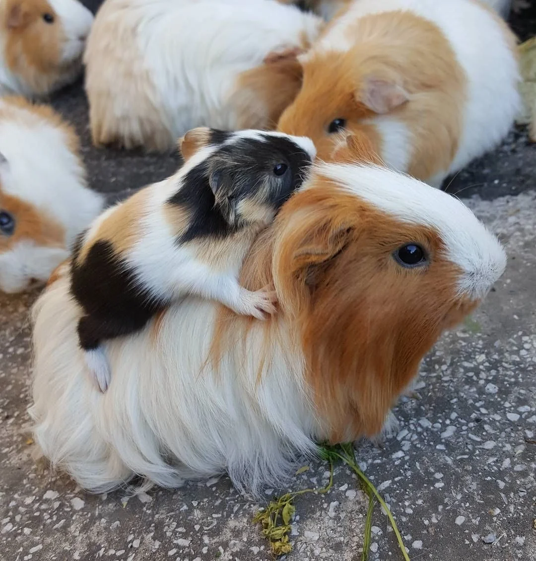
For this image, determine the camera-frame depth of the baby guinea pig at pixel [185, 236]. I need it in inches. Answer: about 13.4in
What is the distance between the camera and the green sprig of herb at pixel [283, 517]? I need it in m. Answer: about 0.369m
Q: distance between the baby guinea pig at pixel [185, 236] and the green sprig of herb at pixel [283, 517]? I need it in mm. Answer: about 137mm
